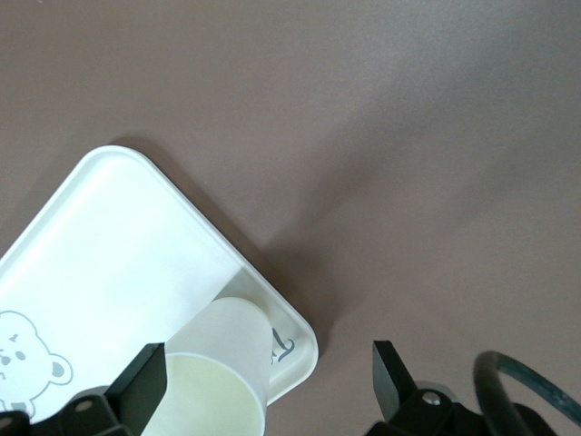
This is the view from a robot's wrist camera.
**Question:** From the wrist camera view, is the tray at (118,261) on the gripper's left side? Reply YES or NO.
**Answer:** YES

**Question:** Is the cup at (219,354) within a radius of 1.6 cm around the gripper fingertips? Reply YES or NO.
**Answer:** NO

**Question:** Along the gripper's own up/down axis, how far is the tray at (118,261) from the gripper's pointing line, in centimeters?
**Answer:** up: 2

**Question:** How far must the end effector move forward until its tips are level with the tray at (118,261), in centimeters?
**Answer:** 10

